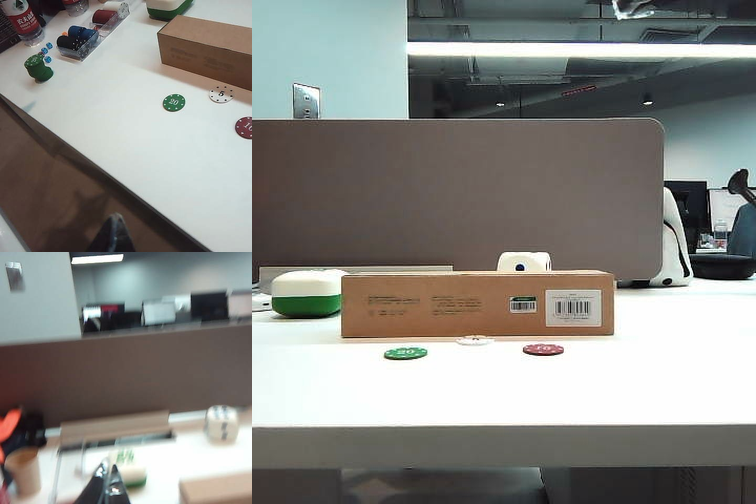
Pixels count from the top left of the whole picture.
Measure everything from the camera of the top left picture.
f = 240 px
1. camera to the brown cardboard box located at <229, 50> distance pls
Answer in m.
0.357 m.
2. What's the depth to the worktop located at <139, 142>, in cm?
Around 37.9 cm.
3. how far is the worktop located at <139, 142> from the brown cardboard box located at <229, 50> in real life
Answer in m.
About 0.196 m, straight-line.
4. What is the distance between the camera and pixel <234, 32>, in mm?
377 mm.
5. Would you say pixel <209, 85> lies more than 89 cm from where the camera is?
No
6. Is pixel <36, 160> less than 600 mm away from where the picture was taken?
No
